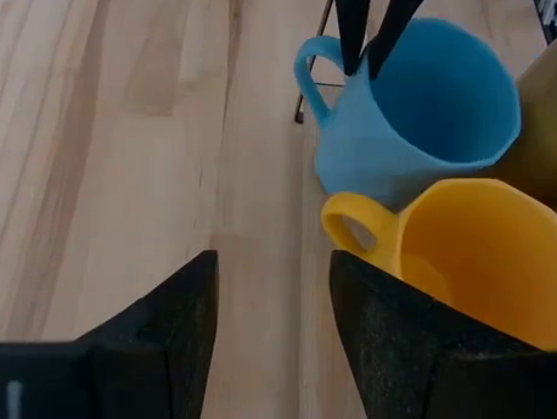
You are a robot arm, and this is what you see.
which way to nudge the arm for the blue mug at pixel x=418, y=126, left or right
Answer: right
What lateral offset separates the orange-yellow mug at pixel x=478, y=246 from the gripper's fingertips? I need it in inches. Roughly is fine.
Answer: right 5 in
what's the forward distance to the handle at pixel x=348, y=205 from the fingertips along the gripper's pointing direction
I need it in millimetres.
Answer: approx. 89 mm
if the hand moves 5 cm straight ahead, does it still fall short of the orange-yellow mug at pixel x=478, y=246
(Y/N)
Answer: Y
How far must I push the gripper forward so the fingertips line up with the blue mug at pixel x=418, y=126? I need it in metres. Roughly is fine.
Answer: approx. 0.17 m
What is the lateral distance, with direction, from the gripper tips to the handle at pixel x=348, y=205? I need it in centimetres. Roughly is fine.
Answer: right 4 cm
